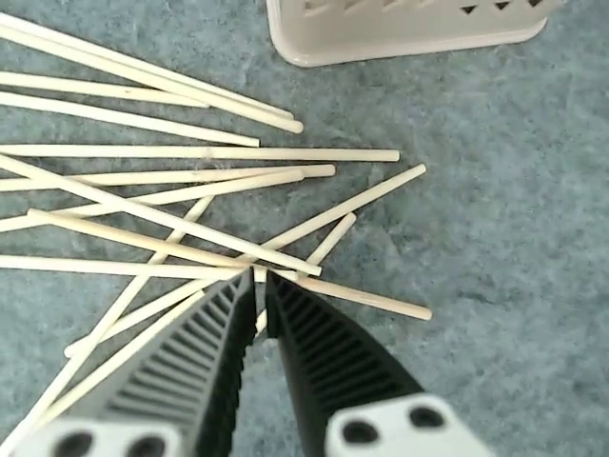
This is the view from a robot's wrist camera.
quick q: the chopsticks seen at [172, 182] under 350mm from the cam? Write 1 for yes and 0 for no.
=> 1
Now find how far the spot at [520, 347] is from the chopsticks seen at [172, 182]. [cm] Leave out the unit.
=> 19.3
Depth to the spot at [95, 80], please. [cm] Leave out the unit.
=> 21.0
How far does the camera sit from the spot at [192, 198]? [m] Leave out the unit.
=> 0.209
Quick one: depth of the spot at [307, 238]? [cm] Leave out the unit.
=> 21.3
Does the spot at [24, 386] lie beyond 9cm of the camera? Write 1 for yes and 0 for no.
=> 1
